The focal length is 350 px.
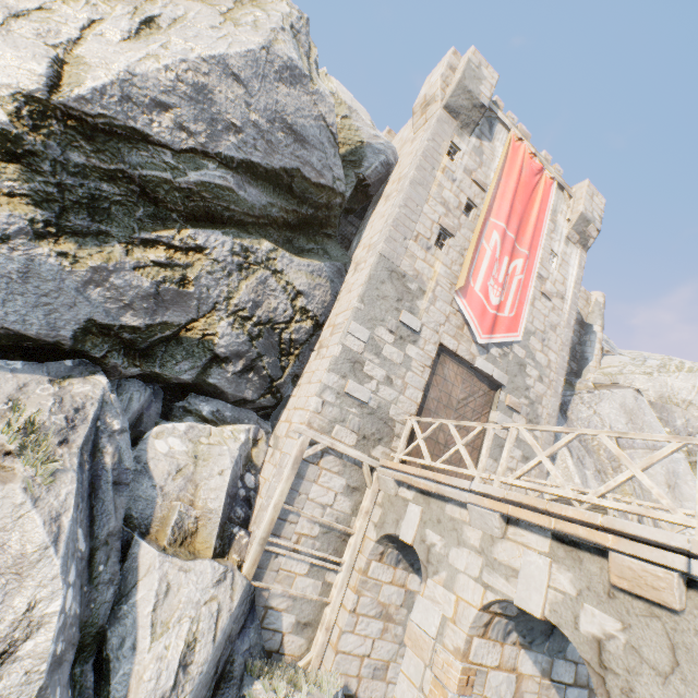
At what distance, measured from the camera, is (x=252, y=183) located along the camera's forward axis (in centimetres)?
926

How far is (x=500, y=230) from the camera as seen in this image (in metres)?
12.3

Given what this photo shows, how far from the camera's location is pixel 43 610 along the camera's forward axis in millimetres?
4332

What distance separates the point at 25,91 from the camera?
5875mm

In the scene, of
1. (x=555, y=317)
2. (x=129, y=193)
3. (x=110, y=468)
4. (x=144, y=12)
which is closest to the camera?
(x=110, y=468)

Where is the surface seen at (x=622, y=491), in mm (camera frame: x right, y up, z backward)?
(10550, -5496, -13477)

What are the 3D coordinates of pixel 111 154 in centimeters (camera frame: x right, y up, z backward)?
(-471, 387, -693)

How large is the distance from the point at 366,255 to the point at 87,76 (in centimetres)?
724

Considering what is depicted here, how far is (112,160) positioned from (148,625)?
8333 mm

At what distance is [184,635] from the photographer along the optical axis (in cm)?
556

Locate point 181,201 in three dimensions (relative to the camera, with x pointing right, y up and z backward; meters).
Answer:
(-3.82, 3.38, -7.97)

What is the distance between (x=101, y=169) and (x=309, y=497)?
8140 millimetres

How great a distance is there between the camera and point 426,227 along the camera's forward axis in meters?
11.1

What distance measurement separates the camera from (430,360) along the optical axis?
1043cm

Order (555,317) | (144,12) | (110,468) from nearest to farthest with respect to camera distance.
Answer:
(110,468) < (144,12) < (555,317)

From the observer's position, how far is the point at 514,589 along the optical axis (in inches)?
203

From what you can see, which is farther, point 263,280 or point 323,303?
point 323,303

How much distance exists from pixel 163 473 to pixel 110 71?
7.82 meters

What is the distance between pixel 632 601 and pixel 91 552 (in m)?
7.47

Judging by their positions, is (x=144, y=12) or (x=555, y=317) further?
(x=555, y=317)

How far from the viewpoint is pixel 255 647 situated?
707 cm

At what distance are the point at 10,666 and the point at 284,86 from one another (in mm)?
12475

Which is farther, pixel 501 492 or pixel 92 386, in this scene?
pixel 92 386
